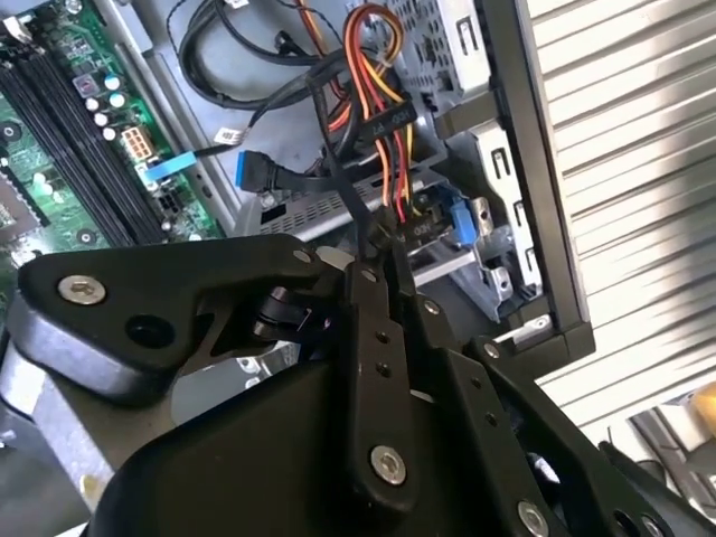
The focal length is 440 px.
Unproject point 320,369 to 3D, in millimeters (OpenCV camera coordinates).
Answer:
(-7, 20, 87)

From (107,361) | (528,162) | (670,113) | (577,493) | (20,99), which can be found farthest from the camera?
(670,113)

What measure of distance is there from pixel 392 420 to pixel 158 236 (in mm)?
281

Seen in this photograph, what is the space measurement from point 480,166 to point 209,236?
21.2 cm

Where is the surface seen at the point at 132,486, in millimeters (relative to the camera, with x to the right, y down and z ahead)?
(-27, 26, 53)

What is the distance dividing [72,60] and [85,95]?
0.022 m

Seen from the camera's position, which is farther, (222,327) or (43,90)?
(43,90)

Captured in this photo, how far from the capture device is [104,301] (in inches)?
2.85

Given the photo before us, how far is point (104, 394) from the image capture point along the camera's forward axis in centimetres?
6.7

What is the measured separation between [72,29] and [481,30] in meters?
0.247

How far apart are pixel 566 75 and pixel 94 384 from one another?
37.9 cm

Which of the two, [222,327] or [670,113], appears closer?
[222,327]

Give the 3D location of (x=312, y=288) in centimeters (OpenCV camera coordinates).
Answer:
(-1.1, 0.5, 11.3)

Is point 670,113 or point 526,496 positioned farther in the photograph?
point 670,113

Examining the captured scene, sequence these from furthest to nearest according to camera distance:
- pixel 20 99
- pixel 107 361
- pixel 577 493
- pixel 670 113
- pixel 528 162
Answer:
pixel 670 113
pixel 20 99
pixel 528 162
pixel 577 493
pixel 107 361

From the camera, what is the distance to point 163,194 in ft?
0.988

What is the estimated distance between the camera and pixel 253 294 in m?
0.102

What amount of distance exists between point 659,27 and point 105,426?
438 mm

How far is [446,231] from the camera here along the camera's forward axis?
19.8cm

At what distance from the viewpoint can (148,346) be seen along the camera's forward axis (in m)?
0.072

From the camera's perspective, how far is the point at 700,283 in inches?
17.28

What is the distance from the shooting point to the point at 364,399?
0.245 ft

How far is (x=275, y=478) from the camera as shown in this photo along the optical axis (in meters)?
0.063
